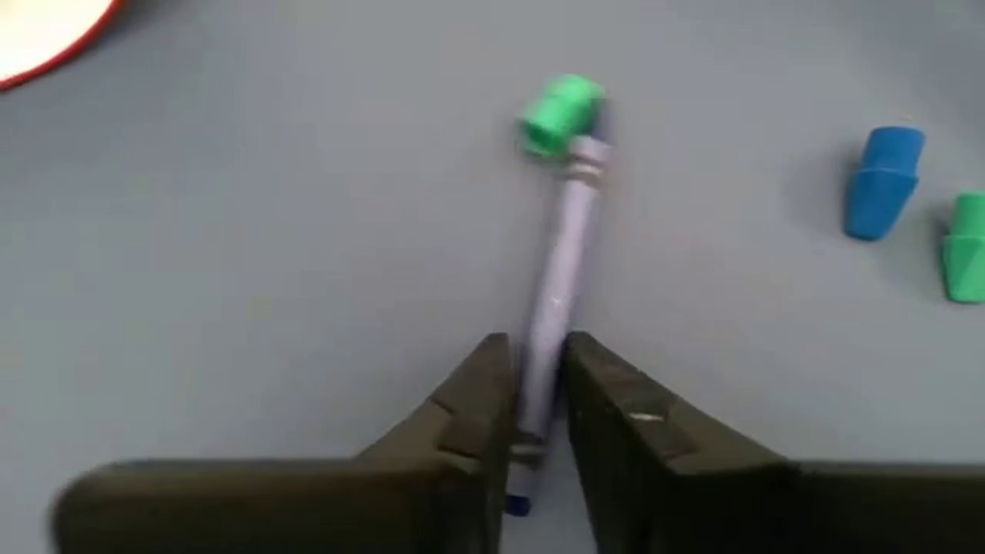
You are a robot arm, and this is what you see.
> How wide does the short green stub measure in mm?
11
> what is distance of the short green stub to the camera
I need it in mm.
103
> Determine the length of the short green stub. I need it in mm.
20
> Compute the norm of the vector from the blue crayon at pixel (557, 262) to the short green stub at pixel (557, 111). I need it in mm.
31
